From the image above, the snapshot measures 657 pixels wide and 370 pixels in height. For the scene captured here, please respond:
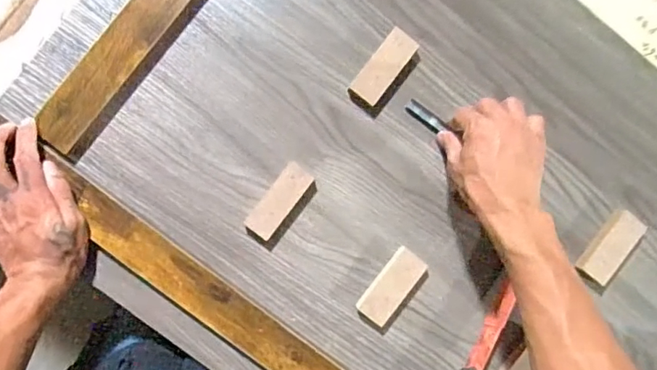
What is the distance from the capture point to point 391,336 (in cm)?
53.6

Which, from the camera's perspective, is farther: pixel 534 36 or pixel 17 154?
pixel 534 36

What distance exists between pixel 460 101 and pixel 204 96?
266 mm

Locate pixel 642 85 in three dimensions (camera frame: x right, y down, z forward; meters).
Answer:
(0.344, -0.109, 0.544)

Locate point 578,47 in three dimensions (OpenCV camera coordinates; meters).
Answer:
(0.268, -0.147, 0.531)

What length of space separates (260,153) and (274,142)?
0.71 inches

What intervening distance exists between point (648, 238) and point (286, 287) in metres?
0.407

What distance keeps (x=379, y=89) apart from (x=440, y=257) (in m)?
0.190

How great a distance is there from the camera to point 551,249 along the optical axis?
15.90 inches

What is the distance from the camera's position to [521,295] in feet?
1.316

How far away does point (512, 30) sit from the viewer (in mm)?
522

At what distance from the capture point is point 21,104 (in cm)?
49.2

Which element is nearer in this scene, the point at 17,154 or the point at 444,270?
the point at 17,154

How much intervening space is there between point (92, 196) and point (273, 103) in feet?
0.651

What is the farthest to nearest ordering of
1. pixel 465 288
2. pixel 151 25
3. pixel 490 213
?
pixel 465 288 > pixel 151 25 > pixel 490 213

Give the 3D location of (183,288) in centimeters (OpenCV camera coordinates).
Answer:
(-14.5, 10.3, 50.2)

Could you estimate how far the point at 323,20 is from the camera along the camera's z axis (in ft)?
1.682

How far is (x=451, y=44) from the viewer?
0.519 m

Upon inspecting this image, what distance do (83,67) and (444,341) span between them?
46.0 centimetres

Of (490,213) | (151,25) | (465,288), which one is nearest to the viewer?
(490,213)

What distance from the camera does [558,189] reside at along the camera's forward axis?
54.9 cm

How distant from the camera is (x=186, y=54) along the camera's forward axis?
0.505m
